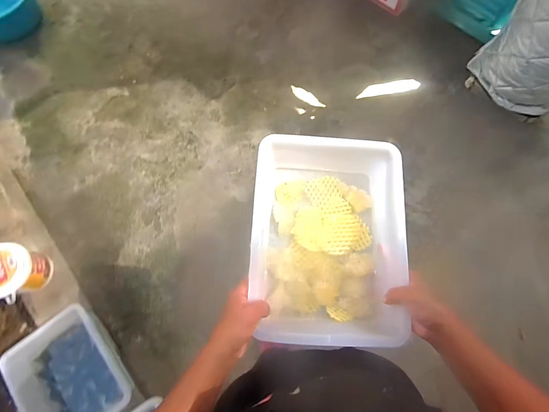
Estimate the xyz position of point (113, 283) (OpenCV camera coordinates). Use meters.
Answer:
(-0.638, 0.308, 1.237)

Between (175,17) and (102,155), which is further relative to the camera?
(175,17)

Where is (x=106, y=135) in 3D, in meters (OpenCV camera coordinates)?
(-0.812, -0.344, 1.483)

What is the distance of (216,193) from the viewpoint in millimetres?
1382

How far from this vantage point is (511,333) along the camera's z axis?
123.2 cm

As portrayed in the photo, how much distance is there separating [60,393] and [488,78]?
193.1 centimetres

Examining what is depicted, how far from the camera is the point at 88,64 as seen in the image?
5.280 ft

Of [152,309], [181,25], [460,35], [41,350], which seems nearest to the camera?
[41,350]

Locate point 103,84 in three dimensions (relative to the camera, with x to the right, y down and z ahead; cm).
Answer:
(-88.7, -63.3, 158.0)

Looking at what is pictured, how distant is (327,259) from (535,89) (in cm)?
119.2

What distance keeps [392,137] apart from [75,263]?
4.935ft

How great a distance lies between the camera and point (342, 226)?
535mm

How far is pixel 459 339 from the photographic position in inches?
15.32

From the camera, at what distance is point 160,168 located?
1.43 m

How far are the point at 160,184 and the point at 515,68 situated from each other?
1.51 metres

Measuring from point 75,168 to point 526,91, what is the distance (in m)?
1.92

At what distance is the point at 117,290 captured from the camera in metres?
1.23

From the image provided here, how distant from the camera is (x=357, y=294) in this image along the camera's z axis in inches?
19.79

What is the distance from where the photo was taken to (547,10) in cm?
91.7

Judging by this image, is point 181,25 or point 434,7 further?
point 181,25

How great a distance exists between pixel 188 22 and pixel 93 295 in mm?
1479

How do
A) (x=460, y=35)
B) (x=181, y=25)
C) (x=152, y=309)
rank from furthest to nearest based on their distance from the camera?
(x=181, y=25) > (x=460, y=35) > (x=152, y=309)

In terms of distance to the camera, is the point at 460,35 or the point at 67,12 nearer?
the point at 460,35
